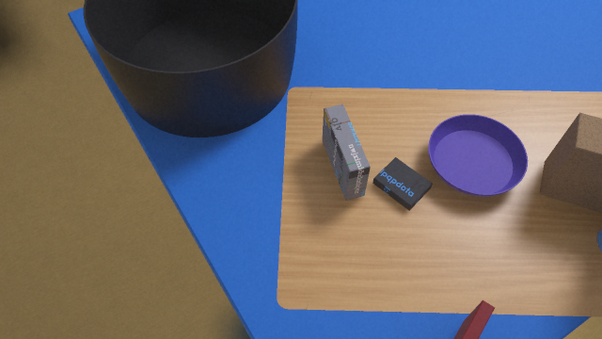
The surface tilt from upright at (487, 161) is 90°.
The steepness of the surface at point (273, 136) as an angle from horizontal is 0°.
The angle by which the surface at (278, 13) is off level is 84°.
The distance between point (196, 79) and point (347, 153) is 0.17 metres.
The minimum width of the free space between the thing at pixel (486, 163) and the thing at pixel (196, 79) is 0.18 metres.
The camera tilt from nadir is 33°.
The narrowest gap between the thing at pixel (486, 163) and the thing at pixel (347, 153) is 0.08 metres.
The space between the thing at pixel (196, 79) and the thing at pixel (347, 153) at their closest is 0.07 metres.
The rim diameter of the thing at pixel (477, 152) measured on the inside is 0.10 metres.
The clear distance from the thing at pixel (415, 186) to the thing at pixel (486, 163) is 0.01 metres.
